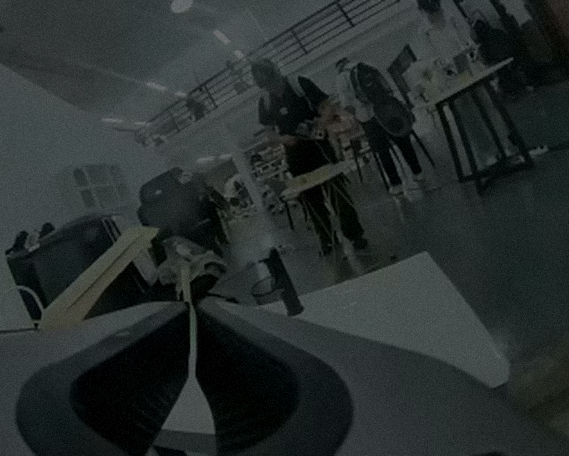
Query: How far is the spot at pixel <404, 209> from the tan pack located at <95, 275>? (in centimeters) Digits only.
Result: 271
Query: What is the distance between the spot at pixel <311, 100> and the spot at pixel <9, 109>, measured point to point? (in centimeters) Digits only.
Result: 342
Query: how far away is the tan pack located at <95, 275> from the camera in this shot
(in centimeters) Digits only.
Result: 23
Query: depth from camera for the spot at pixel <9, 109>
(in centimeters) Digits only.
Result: 188
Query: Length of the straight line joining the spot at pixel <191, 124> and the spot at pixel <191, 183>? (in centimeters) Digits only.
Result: 559
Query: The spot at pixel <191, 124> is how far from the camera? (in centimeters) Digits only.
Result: 658
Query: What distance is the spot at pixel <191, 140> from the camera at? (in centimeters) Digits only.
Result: 676
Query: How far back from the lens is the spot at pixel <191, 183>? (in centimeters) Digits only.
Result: 186
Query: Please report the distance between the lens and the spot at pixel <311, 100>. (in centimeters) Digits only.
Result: 200
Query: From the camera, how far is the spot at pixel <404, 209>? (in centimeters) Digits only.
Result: 260
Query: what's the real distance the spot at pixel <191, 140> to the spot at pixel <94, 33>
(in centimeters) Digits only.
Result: 375
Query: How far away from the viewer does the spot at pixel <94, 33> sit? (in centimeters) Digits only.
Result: 396
